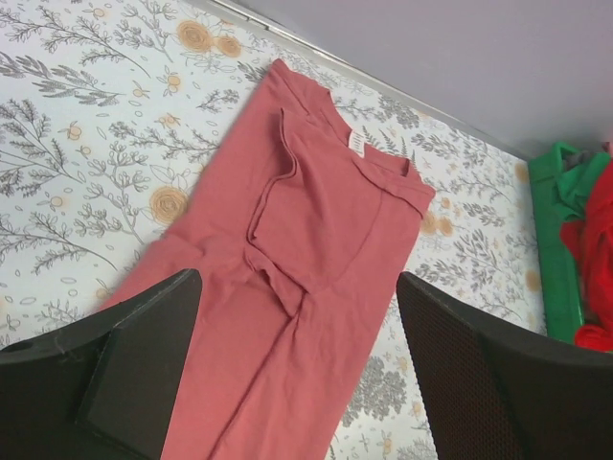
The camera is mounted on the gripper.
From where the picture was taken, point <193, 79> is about 41.2 cm away.
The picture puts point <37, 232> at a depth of 31.5 cm.
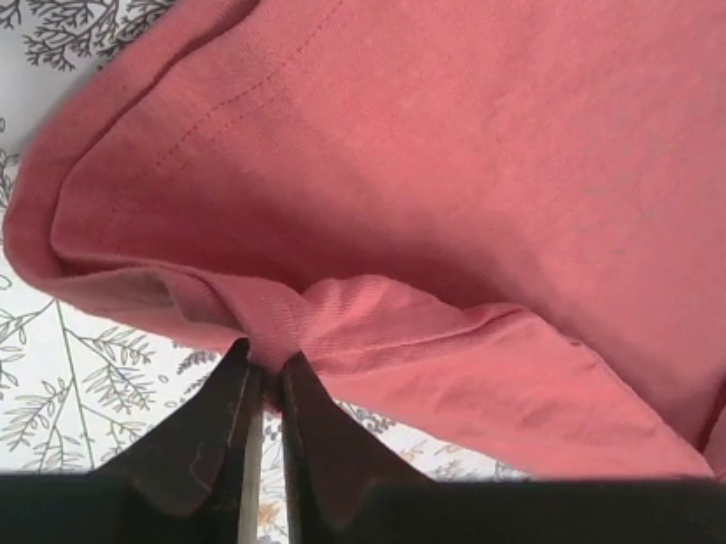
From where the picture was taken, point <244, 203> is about 17.8 cm away.
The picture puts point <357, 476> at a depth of 7.8 cm.
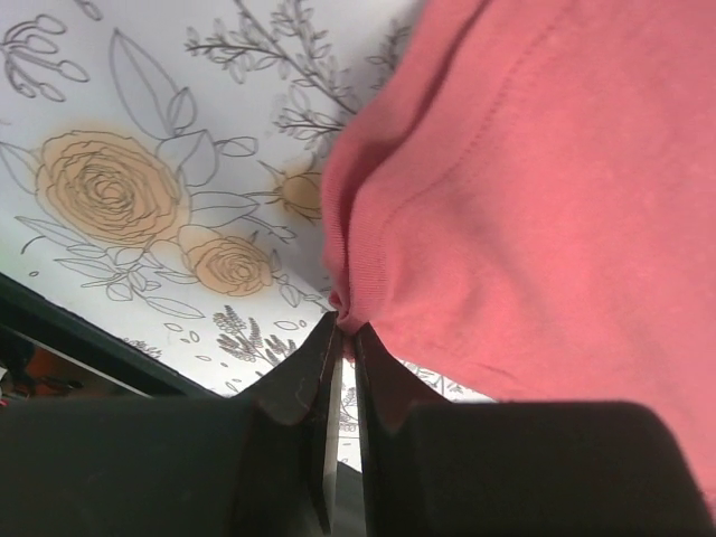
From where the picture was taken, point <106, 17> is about 9.3 cm away.
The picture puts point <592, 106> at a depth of 10.8 cm.
